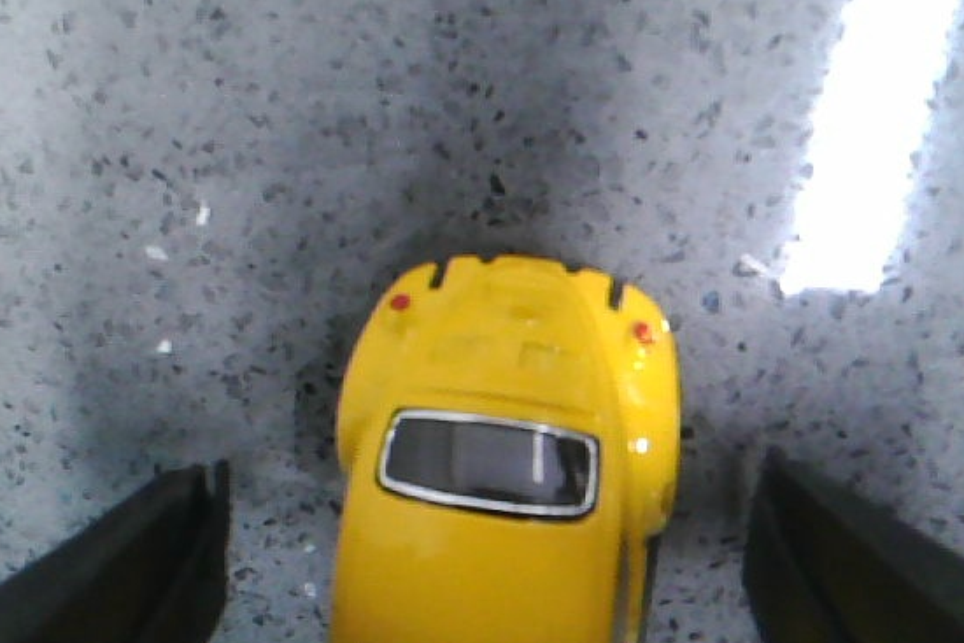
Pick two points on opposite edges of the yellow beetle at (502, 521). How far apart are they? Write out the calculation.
Real size ≈ 4.0 cm
Opposite edges: (342, 515), (659, 528)
Size in pixels = √((659 - 342)² + (528 - 515)²) = 317 px
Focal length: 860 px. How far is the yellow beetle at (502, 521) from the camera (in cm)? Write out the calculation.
Distance = focal length × real size / size in pixels = 860 × 4.0 / 317 = 10.9 cm
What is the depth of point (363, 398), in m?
0.111
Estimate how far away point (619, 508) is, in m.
0.101
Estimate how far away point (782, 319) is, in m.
0.120
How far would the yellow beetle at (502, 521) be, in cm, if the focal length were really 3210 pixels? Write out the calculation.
Distance = focal length × real size / size in pixels = 3210 × 4.0 / 317 = 40.5 cm
